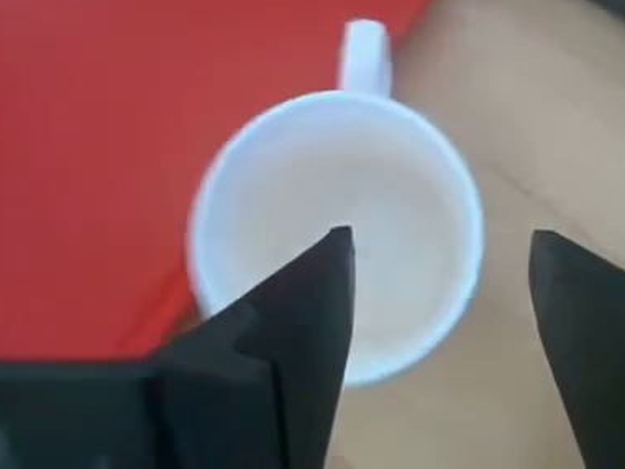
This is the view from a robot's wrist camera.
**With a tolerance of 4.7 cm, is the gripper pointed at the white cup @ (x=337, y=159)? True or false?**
true

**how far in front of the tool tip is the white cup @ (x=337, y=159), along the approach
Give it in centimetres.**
6.3 cm

